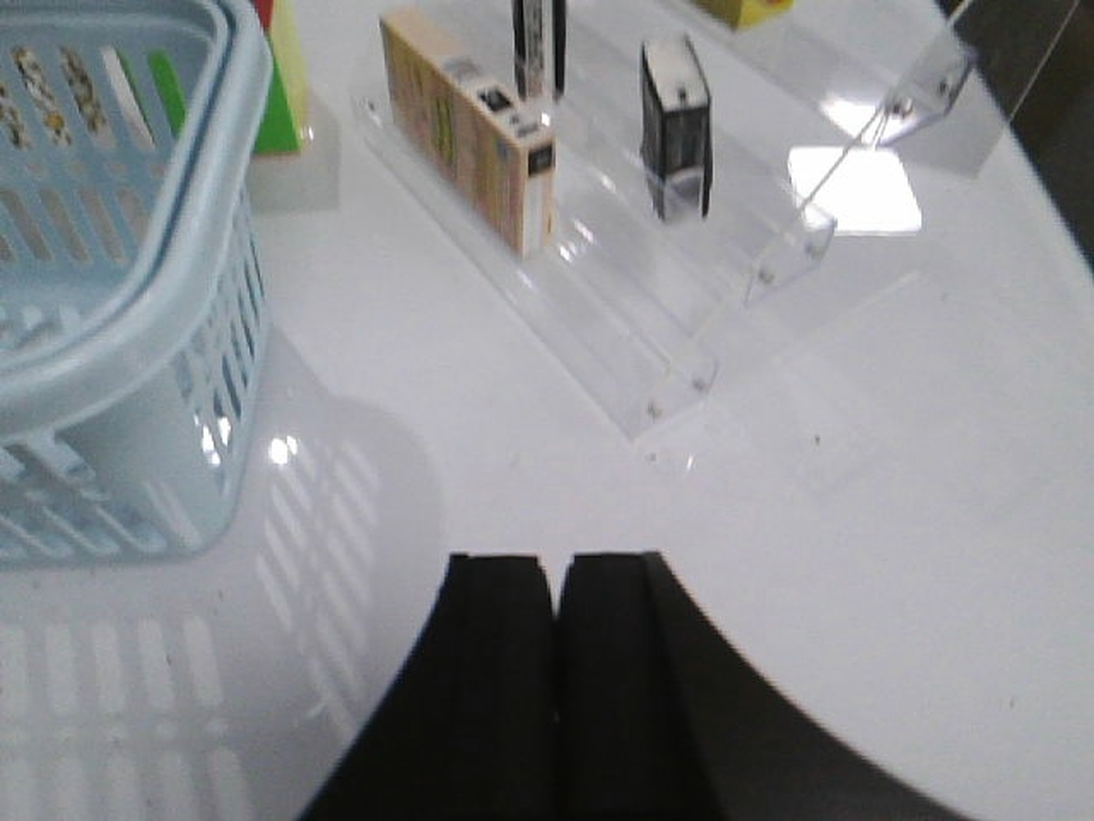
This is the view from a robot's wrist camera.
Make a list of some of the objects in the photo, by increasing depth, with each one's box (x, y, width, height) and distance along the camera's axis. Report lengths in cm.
- light blue plastic basket: [0, 0, 270, 568]; 23.6 cm
- small black box: [641, 34, 72, 185]; 37.7 cm
- yellow box: [381, 7, 173, 250]; 46.7 cm
- green and yellow box: [255, 0, 53, 154]; 53.4 cm

